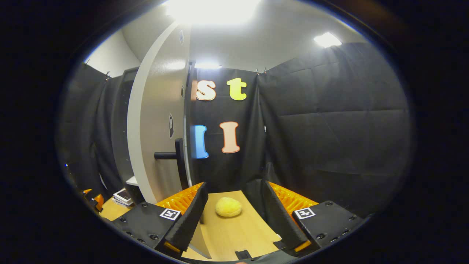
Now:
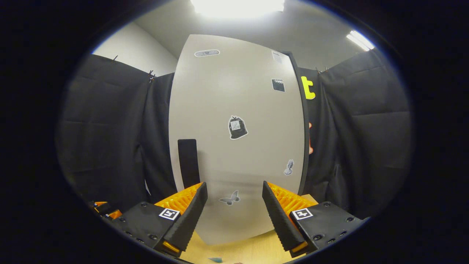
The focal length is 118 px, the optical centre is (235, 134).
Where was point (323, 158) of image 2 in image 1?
[252, 156]
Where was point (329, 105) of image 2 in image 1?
[260, 106]
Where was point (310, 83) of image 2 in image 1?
[244, 85]
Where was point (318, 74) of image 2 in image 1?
[257, 75]
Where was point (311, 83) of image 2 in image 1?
[245, 84]
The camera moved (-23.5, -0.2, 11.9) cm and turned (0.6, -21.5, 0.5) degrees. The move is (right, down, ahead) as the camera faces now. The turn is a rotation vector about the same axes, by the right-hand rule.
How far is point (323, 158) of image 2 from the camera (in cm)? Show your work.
In image 1: (252, 156)
Lens distortion: too large to triangulate
Estimated depth ≈ 77.5 cm
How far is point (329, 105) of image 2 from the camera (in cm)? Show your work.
In image 1: (260, 106)
Lens distortion: too large to triangulate
Estimated depth ≈ 77.2 cm
